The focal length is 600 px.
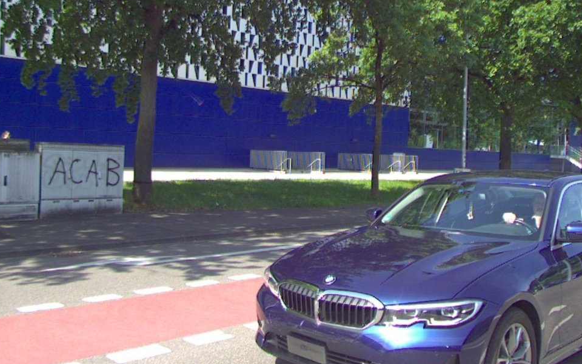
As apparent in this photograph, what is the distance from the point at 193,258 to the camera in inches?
370

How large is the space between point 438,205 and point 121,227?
7.82 metres

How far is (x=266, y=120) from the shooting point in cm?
3703

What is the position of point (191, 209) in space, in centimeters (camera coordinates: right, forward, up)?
(-266, 1586, -71)

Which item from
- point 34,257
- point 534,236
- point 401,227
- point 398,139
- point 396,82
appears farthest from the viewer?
point 398,139

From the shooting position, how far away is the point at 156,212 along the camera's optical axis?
1469 cm

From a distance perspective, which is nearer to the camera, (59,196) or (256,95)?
(59,196)

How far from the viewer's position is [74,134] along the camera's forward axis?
92.9 ft

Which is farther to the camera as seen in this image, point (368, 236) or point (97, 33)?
point (97, 33)

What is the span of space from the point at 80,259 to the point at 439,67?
1660cm

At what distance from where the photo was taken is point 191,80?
108 ft

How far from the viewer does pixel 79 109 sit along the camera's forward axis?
28394mm

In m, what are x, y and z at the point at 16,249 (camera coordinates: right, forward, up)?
(-4.45, 9.46, -1.05)

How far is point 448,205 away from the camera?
6.14m

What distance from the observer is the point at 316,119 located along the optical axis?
40.2 meters

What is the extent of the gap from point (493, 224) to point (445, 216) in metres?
1.27

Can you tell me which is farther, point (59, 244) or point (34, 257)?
point (59, 244)

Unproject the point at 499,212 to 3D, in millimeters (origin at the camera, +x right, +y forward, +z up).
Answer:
(1971, 5904, -274)

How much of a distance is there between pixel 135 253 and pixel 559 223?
6866 mm

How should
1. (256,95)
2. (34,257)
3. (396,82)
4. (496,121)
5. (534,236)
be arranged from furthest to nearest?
(256,95), (496,121), (396,82), (34,257), (534,236)

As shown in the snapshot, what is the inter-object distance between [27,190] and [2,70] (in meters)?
15.8

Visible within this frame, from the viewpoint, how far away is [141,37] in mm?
13788

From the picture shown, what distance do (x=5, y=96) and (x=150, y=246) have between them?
18.8 meters
